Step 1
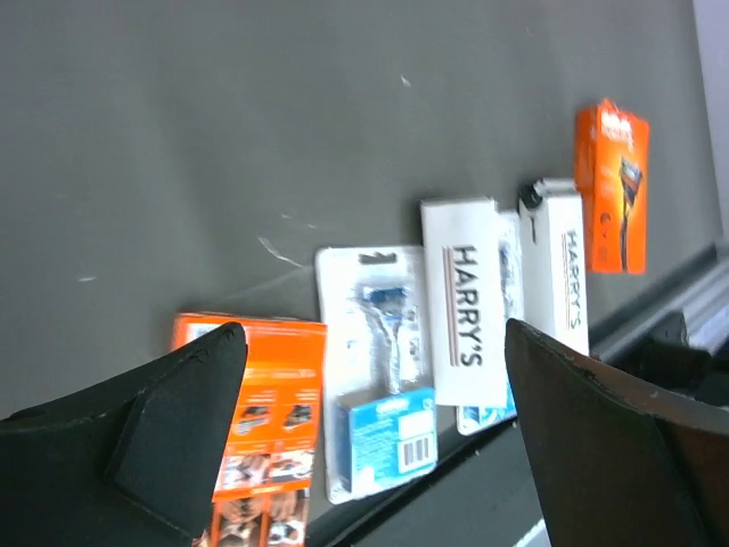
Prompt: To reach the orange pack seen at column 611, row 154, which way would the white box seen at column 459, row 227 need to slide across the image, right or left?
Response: Right.

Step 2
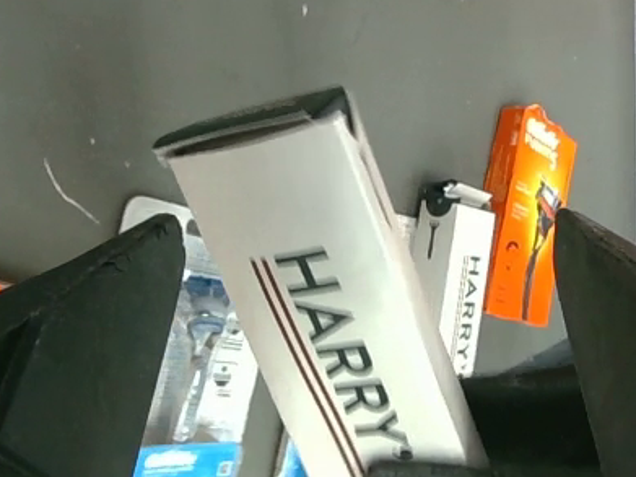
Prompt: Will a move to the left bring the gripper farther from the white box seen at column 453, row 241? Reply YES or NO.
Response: YES.

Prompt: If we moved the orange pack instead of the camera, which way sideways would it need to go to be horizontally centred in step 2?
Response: Left.

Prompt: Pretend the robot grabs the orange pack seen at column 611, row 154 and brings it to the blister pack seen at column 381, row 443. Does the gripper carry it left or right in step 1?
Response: Left.

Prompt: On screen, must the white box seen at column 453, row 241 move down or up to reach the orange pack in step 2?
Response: Up.

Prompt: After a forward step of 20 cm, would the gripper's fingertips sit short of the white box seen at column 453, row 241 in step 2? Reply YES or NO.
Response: NO.

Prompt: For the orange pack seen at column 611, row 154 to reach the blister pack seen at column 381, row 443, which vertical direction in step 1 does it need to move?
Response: Down.

